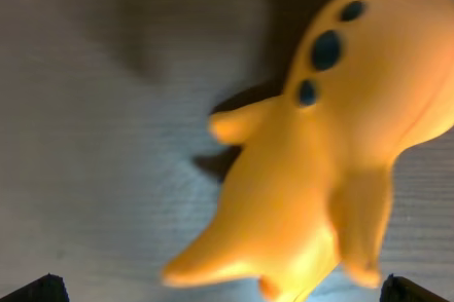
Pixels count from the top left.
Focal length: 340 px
1. The yellow dinosaur toy: still ahead of the fingertips after they advance 3 inches in the direction they face?
No.
2. How far is the yellow dinosaur toy displaced sideways from the gripper fingers in inches? Round it. Leave out the unit. Count right as positive.
2
3. vertical distance from gripper axis to the yellow dinosaur toy (tool frame) in inches? Round it. Leave out the unit. Count up as positive.
2
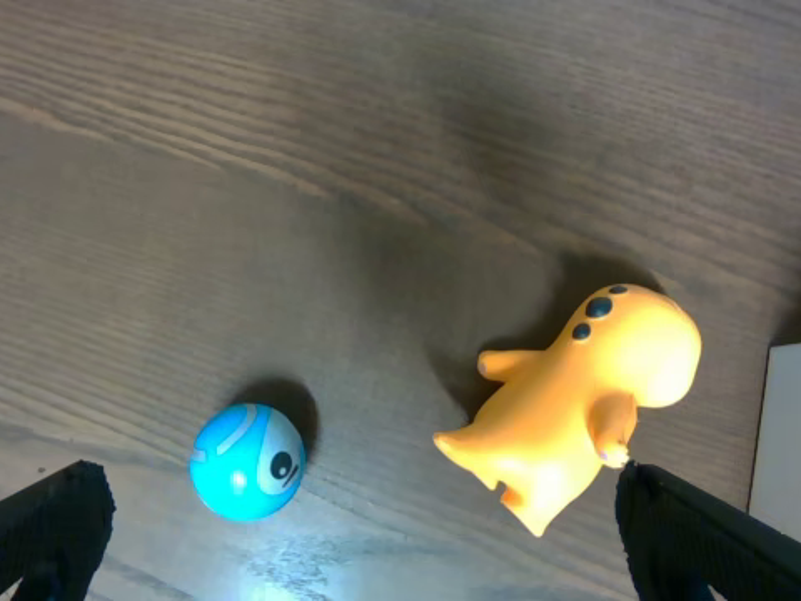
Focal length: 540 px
4. The yellow dinosaur toy: still ahead of the fingertips after they advance 10 inches in the direction they face?
No.
5. How far is the blue ball displaced sideways from the gripper fingers in inches? Round it. Leave out the unit. Positive means right.
-2
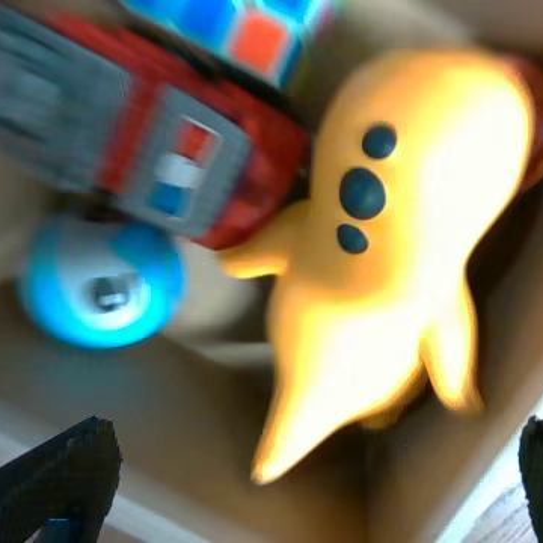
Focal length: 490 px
6. The yellow dinosaur toy: still ahead of the fingertips after they advance 0.93 inches in the direction they face?
Yes.
7. How far is the blue ball displaced sideways from the gripper fingers in inches? Round it. Leave out the unit. Use signs: + is right.
-3
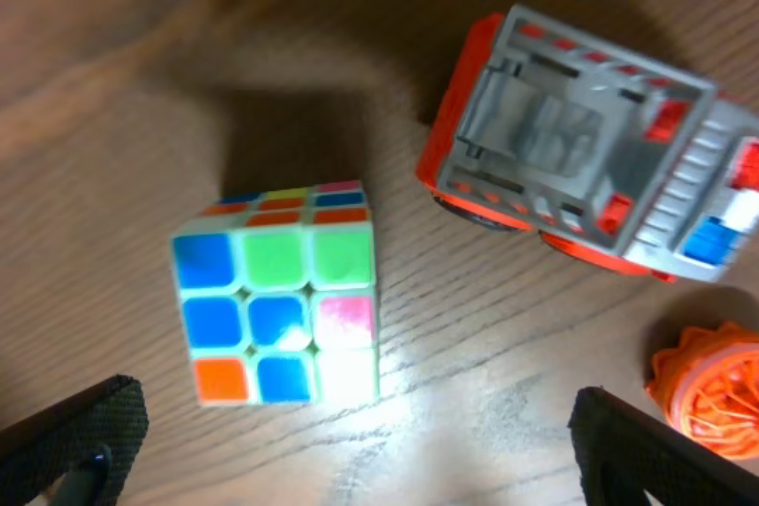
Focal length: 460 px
8. The colour cube located at <271, 253>: still ahead of the fingertips after they advance 0.7 inches in the direction they face?
Yes.
9. How far is the colour cube located at <271, 253> displaced sideways from the gripper fingers in inches? Round it. Leave out the unit. Positive means right.
-1
